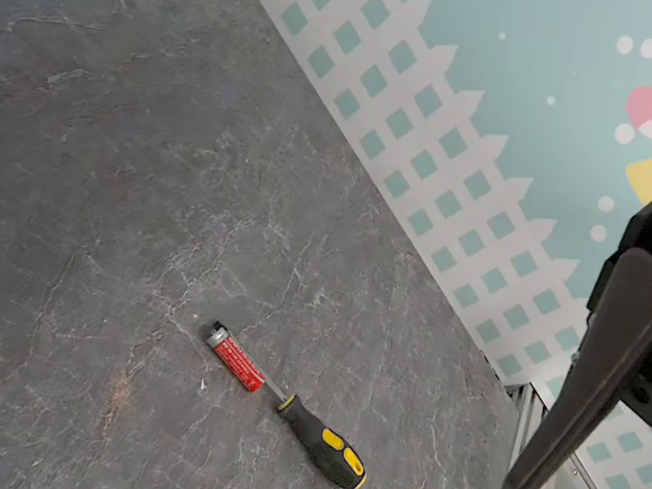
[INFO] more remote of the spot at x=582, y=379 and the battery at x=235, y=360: The battery at x=235, y=360
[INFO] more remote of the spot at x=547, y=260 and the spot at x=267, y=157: The spot at x=547, y=260
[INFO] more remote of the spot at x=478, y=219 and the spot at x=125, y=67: The spot at x=478, y=219
